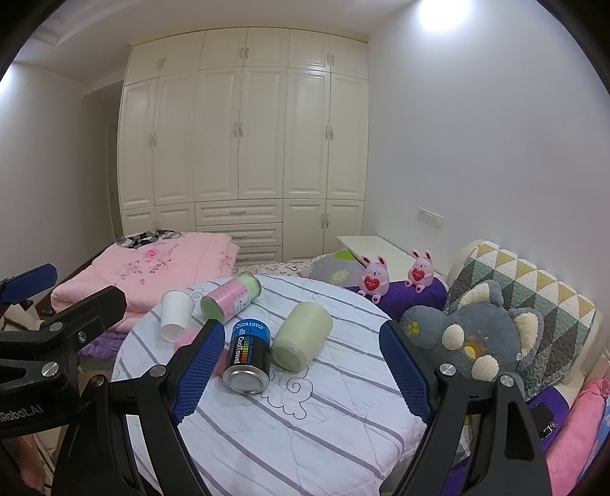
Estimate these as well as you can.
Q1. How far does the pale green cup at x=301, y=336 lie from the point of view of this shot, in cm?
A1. Around 33.8 centimeters.

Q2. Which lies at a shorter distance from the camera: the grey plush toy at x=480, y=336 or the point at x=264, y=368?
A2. The point at x=264, y=368.

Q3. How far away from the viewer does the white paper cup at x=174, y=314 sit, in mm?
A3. Looks like 373 millimeters.

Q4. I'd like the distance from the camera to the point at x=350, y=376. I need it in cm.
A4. Roughly 32.8 centimeters.

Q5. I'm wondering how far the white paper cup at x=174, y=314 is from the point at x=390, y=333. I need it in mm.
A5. I'd say 386 millimeters.

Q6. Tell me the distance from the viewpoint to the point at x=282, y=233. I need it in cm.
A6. The point at x=282, y=233 sits about 214.0 centimeters away.

